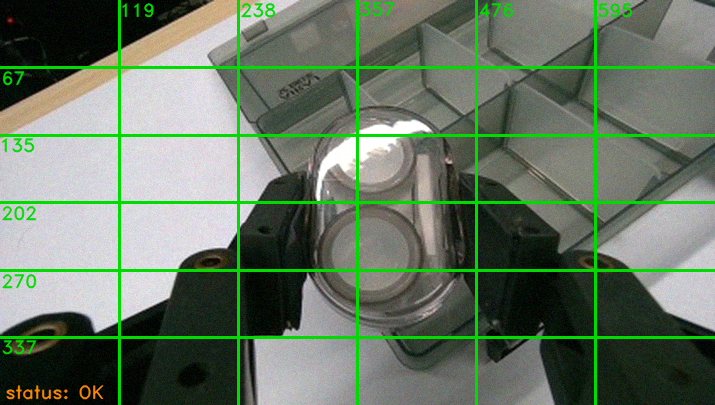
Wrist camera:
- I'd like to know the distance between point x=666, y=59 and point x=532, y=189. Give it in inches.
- 2.7 in
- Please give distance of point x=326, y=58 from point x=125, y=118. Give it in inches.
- 6.2 in
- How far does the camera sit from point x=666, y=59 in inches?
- 5.5 in
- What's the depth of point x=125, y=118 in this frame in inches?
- 10.7 in
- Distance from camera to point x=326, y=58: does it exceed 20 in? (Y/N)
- N
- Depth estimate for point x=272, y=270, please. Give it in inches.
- 2.9 in
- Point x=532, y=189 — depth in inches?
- 6.4 in
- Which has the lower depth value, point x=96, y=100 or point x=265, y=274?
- Point x=265, y=274
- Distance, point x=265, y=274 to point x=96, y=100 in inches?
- 12.1 in
